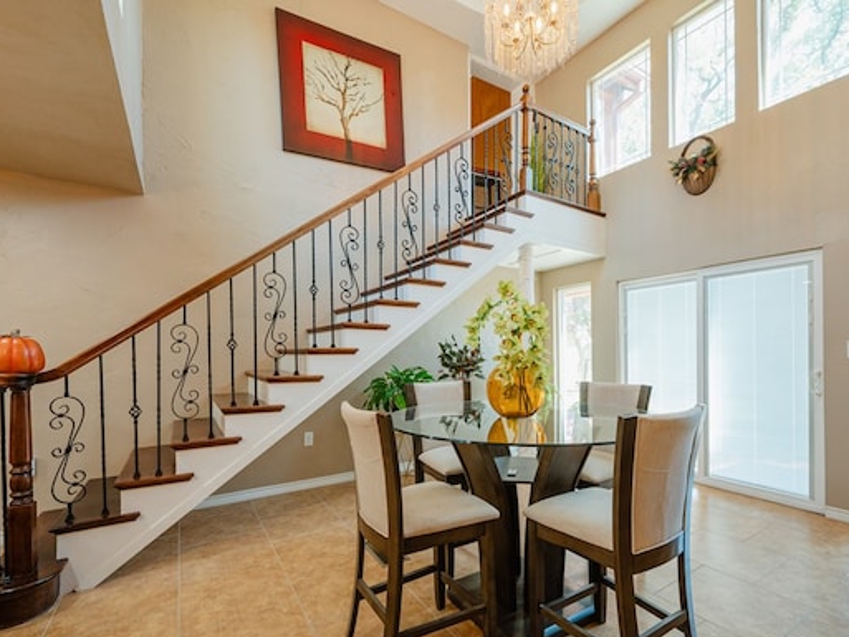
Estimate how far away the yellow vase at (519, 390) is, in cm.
227.3
